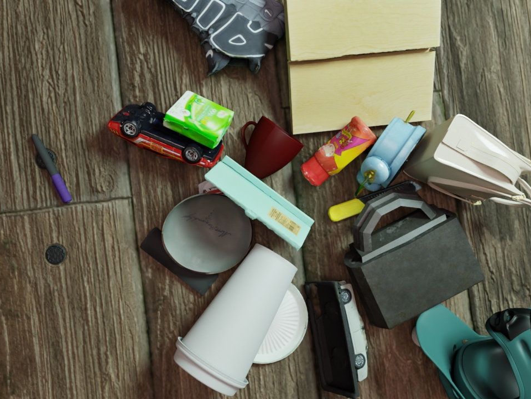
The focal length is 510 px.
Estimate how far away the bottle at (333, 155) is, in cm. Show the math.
Edges: (307, 180), (366, 125)
Physical size across the view ≈ 13.8 cm
Size in the image = √((366 - 307)² + (180 - 125)²) = 81 px
Distance from the camera = focal length × physical size / size in the image = 510 × 13.8 / 81 = 86.9 cm
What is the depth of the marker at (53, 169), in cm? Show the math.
Edges: (33, 133), (69, 202)
Physical size across the view ≈ 13.4 cm
Size in the image = √((69 - 33)² + (202 - 133)²) = 78 px
Distance from the camera = focal length × physical size / size in the image = 510 × 13.4 / 78 = 87.6 cm
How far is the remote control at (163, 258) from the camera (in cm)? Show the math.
Edges: (146, 236), (210, 286)
Physical size across the view ≈ 14.2 cm
Size in the image = √((210 - 146)² + (286 - 236)²) = 81 px
Distance from the camera = focal length × physical size / size in the image = 510 × 14.2 / 81 = 89.4 cm
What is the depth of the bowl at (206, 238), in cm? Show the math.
Edges: (161, 233), (252, 233)
Physical size across the view ≈ 15.2 cm
Size in the image = 252 - 161 = 91 px
Distance from the camera = focal length × physical size / size in the image = 510 × 15.2 / 91 = 85.2 cm
